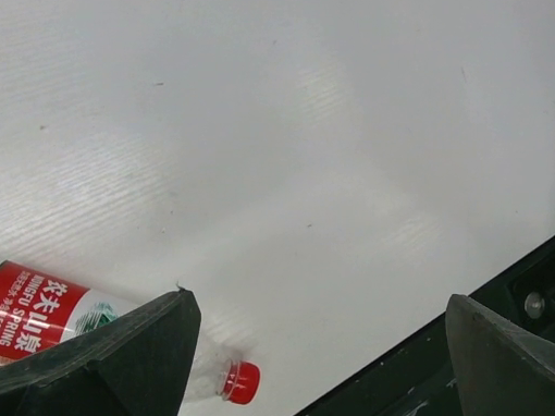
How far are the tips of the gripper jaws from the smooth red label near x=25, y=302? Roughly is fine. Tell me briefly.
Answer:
Measured at the fingertips, my distance to the smooth red label near x=25, y=302 is 9 inches.
